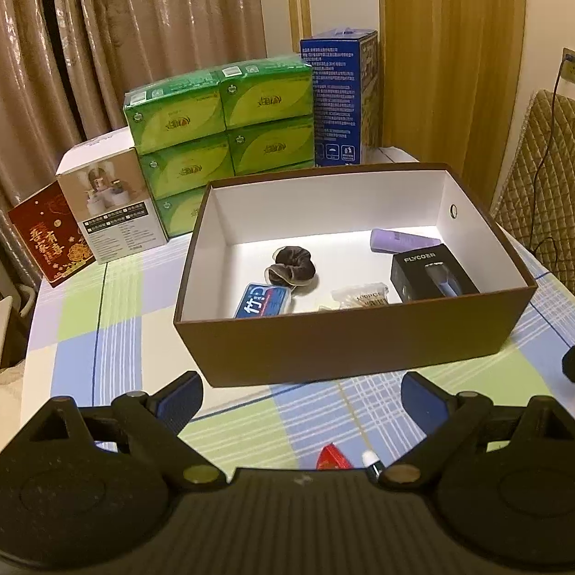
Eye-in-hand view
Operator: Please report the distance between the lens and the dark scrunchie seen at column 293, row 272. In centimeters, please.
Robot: 41.7 cm, roughly.
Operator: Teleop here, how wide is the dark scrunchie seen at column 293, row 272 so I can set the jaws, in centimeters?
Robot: Approximately 5.2 cm.
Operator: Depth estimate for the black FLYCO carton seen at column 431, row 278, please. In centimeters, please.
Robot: Depth: 38.2 cm.
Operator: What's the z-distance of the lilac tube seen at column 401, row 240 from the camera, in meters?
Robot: 0.462 m from the camera.
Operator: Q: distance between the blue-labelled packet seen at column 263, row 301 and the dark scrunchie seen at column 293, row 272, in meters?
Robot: About 0.054 m.
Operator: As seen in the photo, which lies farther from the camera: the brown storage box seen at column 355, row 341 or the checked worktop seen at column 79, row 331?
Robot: The checked worktop is deeper.
